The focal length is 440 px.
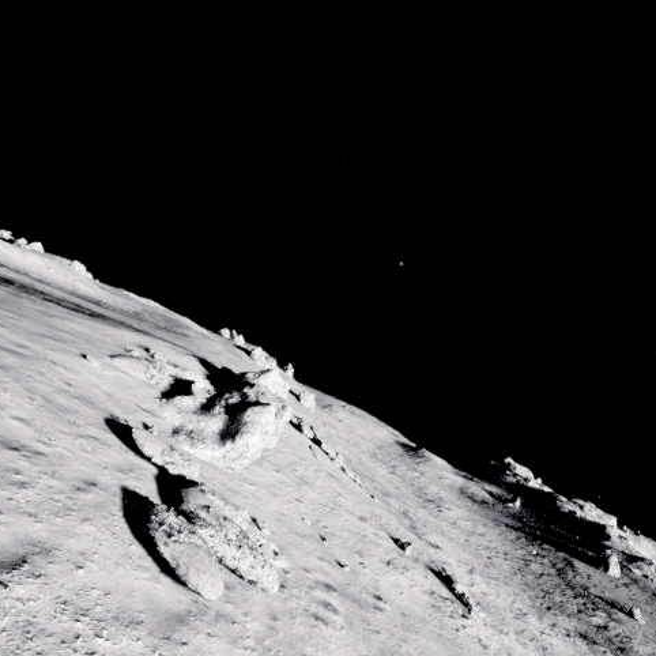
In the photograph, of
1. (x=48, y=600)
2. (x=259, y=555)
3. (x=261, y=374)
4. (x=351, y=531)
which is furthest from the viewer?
(x=261, y=374)

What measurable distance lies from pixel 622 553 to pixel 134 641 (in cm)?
8983

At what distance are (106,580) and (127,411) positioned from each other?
7223 mm

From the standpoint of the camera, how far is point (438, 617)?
15.5 meters

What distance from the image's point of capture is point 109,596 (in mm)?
5624

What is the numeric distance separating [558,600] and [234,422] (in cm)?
4406

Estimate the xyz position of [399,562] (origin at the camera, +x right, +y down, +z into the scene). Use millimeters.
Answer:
(3033, 10021, 17768)

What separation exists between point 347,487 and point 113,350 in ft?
43.7

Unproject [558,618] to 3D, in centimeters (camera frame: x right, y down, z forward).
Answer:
(1841, 2333, 3292)

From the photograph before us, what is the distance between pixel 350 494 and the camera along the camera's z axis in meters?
22.0

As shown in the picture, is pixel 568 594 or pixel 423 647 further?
pixel 568 594

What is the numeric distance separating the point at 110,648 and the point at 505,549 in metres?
60.5

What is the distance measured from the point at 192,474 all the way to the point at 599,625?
47011 mm

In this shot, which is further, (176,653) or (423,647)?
(423,647)

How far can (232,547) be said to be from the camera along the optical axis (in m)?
8.38

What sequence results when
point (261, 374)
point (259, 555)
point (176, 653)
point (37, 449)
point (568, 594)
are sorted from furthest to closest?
1. point (568, 594)
2. point (261, 374)
3. point (259, 555)
4. point (37, 449)
5. point (176, 653)

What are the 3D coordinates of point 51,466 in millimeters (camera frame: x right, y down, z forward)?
(-4783, 2438, 7531)

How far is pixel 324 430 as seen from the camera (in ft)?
176

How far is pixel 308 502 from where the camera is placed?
1686cm

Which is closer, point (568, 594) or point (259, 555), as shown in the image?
point (259, 555)

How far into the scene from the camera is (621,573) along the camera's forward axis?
205 feet

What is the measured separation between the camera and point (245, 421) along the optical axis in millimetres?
14482

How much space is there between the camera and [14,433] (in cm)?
776
